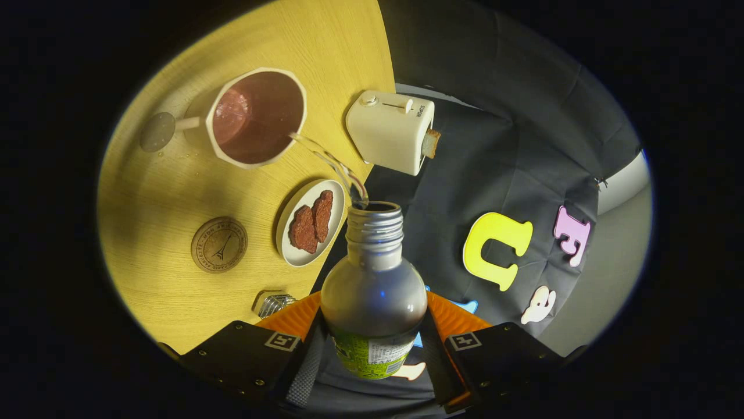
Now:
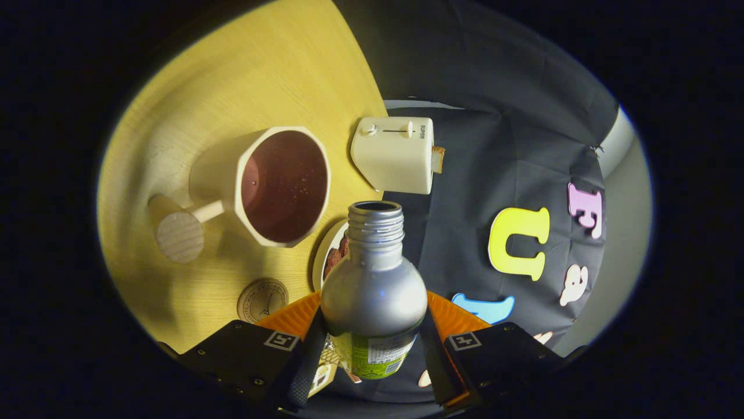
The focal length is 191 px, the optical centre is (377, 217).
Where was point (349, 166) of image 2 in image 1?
[341, 131]
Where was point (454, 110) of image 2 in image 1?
[466, 107]
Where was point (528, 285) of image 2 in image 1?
[494, 294]
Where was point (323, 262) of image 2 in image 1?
[290, 216]
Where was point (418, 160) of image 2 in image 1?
[410, 138]
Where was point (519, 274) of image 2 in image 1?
[488, 280]
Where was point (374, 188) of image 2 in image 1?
[363, 159]
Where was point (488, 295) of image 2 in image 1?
[453, 294]
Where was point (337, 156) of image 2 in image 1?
[332, 119]
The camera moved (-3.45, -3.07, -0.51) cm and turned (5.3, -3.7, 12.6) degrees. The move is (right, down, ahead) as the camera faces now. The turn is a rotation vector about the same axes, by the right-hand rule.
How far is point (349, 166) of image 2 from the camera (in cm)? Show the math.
Match in image 1: (341, 131)
Lens distortion: too large to triangulate
Estimated depth ≈ 41.9 cm
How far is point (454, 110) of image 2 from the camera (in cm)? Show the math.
Match in image 1: (466, 107)
Lens distortion: too large to triangulate
Estimated depth ≈ 77.4 cm
